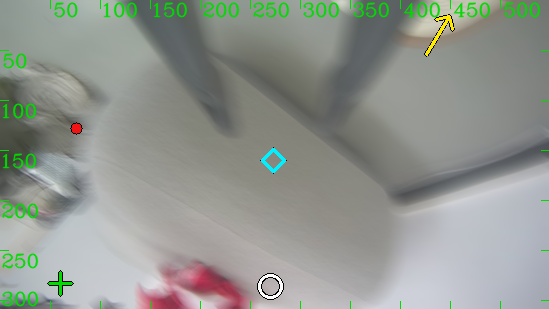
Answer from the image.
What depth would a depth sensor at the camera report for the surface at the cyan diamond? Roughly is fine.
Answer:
Measured from the camera, the surface at the cyan diamond is 31 centimeters away.
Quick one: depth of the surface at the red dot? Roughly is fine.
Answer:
The depth of the surface at the red dot is 81 centimeters.
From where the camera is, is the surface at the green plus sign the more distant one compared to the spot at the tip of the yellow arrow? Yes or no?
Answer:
yes
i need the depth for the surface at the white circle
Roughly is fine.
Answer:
The distance from the camera to the surface at the white circle is 33 centimeters.
